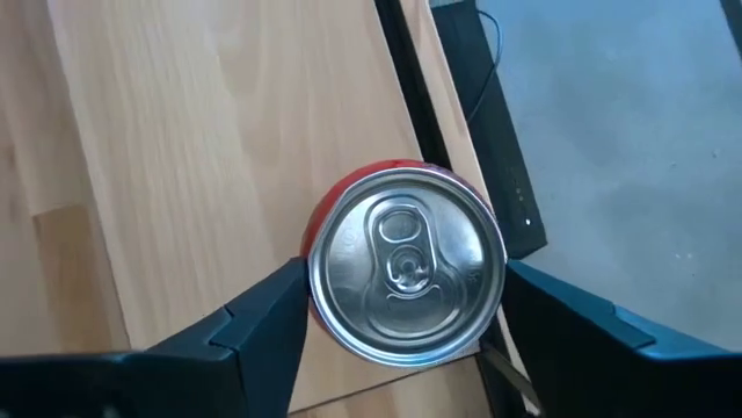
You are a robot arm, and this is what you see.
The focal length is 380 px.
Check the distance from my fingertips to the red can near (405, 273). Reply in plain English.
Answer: The Euclidean distance from the gripper fingertips to the red can near (405, 273) is 10 millimetres.
